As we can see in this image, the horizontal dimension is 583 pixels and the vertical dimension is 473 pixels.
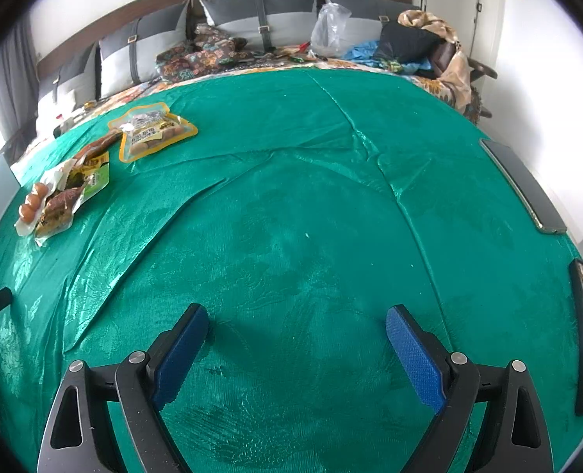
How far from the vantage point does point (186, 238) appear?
153 millimetres

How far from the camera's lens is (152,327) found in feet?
0.372

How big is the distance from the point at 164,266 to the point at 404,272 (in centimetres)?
15.0

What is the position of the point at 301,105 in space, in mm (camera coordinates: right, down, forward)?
(13, -176, 289)

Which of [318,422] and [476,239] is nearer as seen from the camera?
[318,422]

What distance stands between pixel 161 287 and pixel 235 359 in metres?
0.065

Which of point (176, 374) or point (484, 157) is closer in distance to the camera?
point (176, 374)

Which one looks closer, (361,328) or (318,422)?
(318,422)

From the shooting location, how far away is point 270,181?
18.6 centimetres

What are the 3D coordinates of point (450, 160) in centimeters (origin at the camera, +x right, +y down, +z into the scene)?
(17.3, -8.4, 21.3)

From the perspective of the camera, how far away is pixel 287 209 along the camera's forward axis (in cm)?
16.6

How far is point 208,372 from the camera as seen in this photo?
0.100m

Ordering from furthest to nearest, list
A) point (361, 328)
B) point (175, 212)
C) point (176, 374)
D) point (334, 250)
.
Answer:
point (175, 212)
point (334, 250)
point (361, 328)
point (176, 374)

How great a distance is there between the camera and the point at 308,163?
7.86 inches

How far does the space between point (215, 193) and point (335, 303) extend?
0.122 meters

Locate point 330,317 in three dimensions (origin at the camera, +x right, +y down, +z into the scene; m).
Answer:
(0.020, 0.042, 0.118)

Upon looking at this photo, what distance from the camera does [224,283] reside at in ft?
0.432

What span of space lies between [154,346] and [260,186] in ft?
0.451

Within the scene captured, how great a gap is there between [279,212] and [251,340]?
0.285 ft

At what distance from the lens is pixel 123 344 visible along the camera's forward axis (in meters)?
0.105

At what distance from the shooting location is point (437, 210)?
0.543ft

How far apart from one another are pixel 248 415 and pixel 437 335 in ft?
0.351

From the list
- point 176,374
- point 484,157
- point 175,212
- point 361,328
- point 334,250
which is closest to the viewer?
point 176,374
